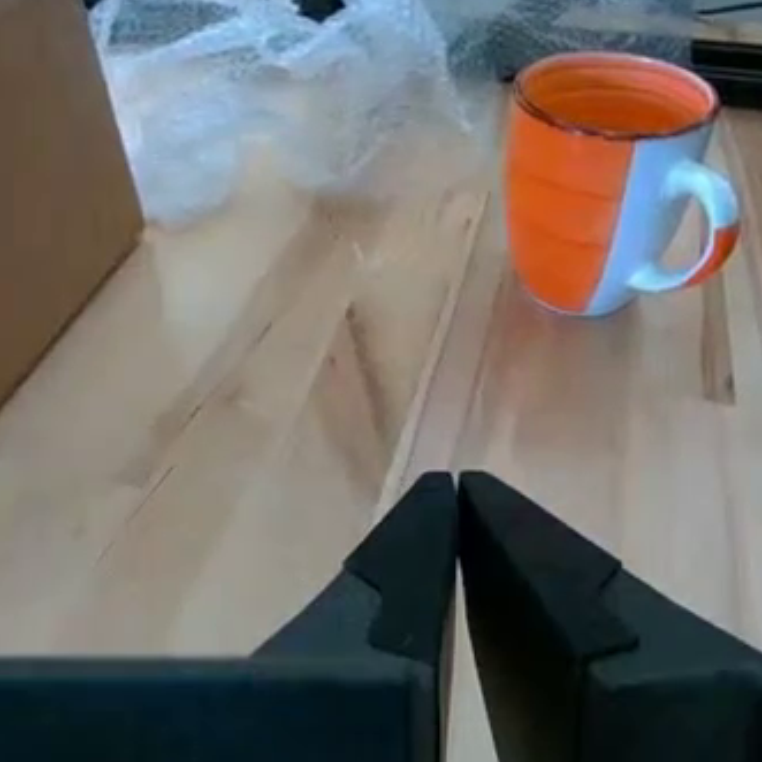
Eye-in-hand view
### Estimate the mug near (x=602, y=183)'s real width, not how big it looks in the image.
100 millimeters

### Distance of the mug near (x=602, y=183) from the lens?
326 millimeters

